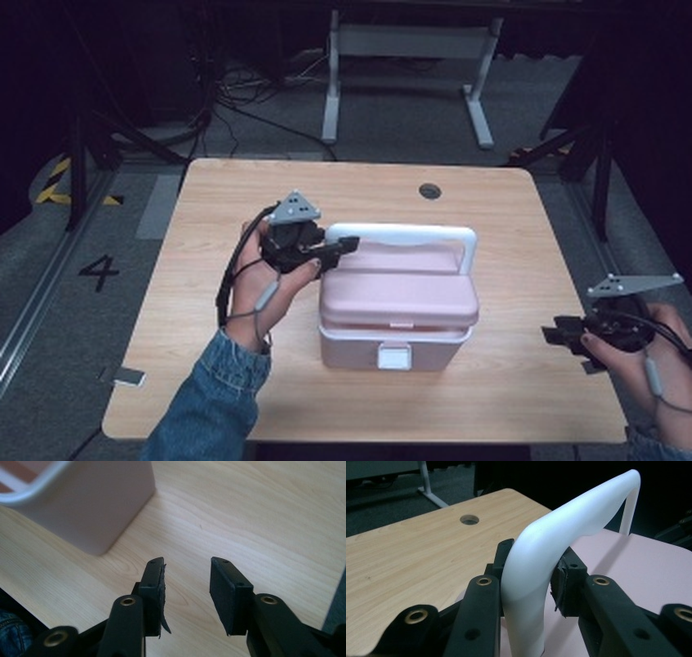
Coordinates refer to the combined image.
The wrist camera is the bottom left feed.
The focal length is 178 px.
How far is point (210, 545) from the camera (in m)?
0.24
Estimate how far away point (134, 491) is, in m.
0.23
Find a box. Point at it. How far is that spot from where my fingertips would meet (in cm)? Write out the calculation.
Where the fingertips would meet: at (186, 569), depth: about 11.2 cm
Box: at (93, 501), depth: about 18.2 cm
Ahead = object depth - fingertip depth = 18.2 - 11.2 = 7.0 cm
Right of the fingertips: about -9.0 cm
Down from the fingertips: about -6.6 cm
Straight-line distance = sqrt(ahead^2 + right^2 + down^2) = sqrt(7.0^2 + (-9.0)^2 + (-6.6)^2) = 13.2 cm
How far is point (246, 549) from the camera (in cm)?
23.7
